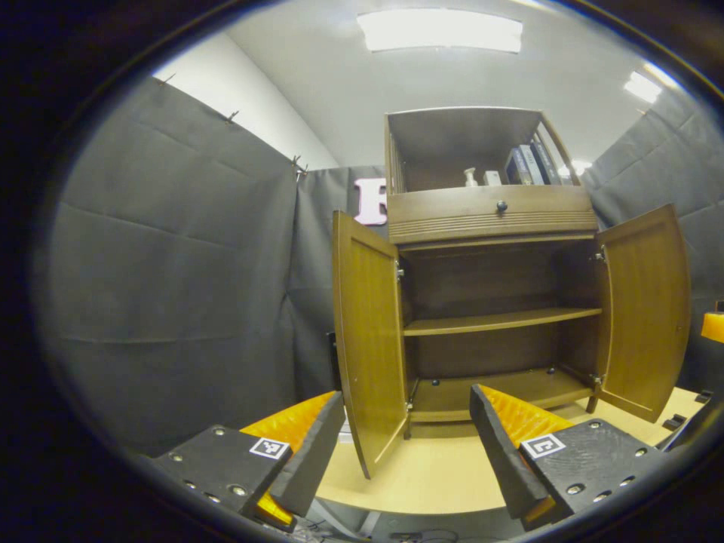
A string stretched from point (x=249, y=329) to point (x=431, y=168) would measure 46 inches.
Of point (x=249, y=329) and point (x=231, y=385), the camera is closer to point (x=231, y=385).
The picture puts point (x=546, y=383) at a depth of 22 inches.
The camera's distance to point (x=314, y=130) comes out to 99 inches.
Looking through the camera, point (x=431, y=168) is about 41 inches away.
